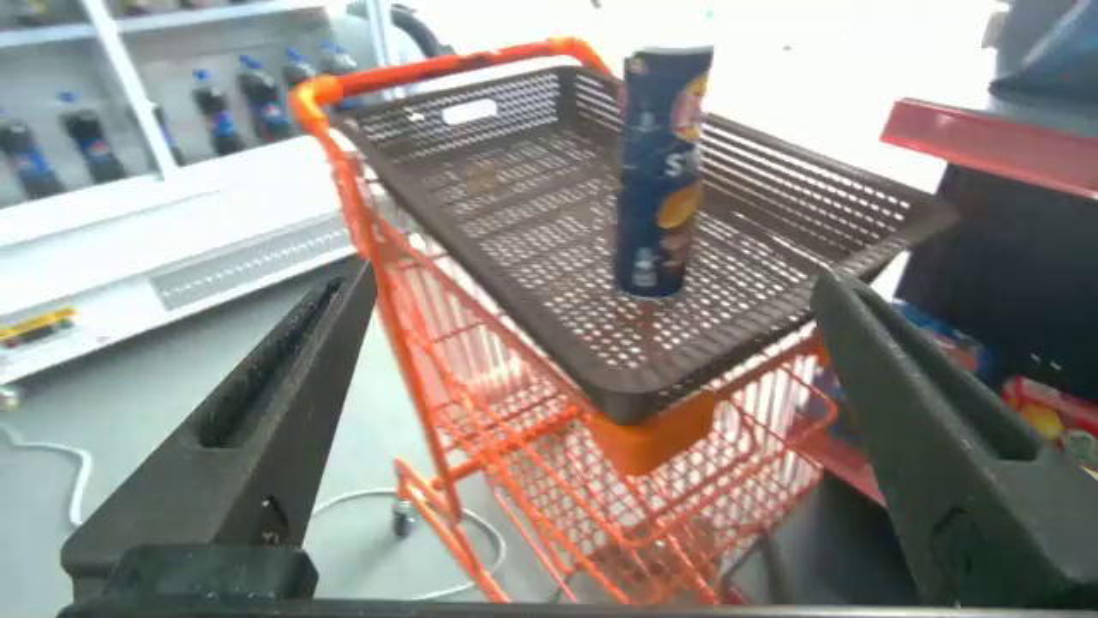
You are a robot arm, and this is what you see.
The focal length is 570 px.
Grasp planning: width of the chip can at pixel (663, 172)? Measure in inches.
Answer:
2.3 inches
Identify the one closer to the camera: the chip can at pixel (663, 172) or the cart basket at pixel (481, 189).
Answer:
The chip can
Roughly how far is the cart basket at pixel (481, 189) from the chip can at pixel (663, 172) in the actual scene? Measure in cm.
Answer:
28.5 centimeters
